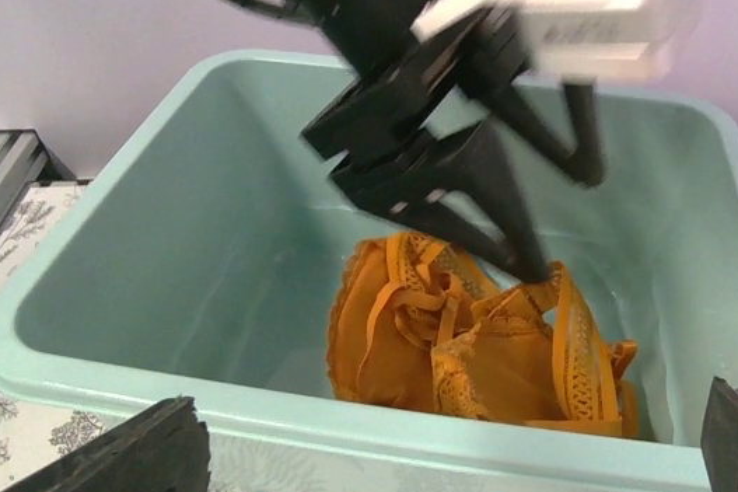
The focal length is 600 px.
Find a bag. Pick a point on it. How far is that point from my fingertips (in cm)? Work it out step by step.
Where the fingertips would meet: at (468, 429), depth ~ 9.5 cm
Bag: at (534, 360), depth ~ 32.1 cm
Ahead = object depth - fingertip depth = 32.1 - 9.5 = 22.6 cm
Right of the fingertips ~ 4.0 cm
Down from the fingertips ~ 4.3 cm
Distance = sqrt(ahead**2 + right**2 + down**2) = sqrt(22.6**2 + 4.0**2 + 4.3**2) = 23.4 cm
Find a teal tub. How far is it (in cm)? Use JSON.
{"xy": [167, 300], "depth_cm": 29.5}
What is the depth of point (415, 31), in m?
0.193
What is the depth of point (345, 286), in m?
0.321
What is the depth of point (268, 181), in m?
0.389
